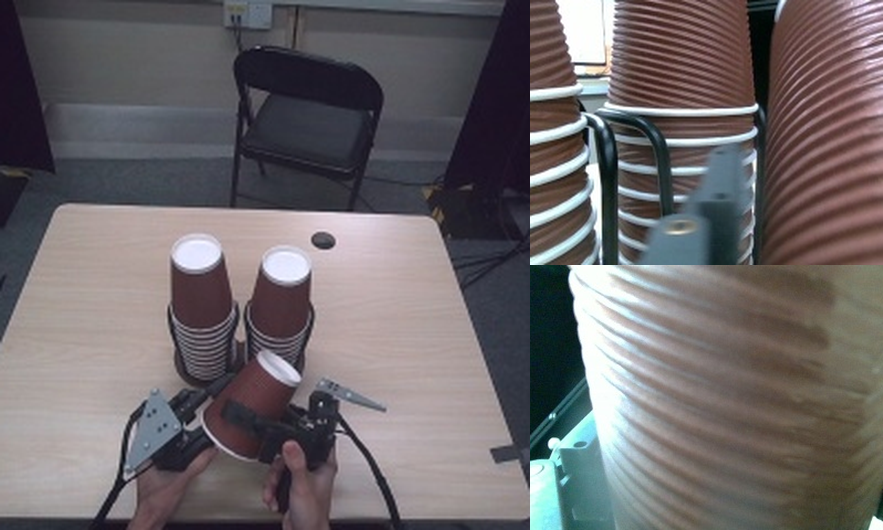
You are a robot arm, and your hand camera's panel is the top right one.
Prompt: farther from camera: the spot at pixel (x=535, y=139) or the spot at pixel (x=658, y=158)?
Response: the spot at pixel (x=658, y=158)

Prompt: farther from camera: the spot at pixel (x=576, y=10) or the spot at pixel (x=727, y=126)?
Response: the spot at pixel (x=576, y=10)

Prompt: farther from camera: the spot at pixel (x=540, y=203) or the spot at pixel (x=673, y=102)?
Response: the spot at pixel (x=673, y=102)

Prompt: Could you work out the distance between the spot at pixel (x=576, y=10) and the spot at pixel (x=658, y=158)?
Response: about 1881 mm

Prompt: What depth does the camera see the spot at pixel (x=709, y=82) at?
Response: about 172 mm

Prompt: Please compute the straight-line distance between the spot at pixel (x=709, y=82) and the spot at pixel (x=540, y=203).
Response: about 91 mm

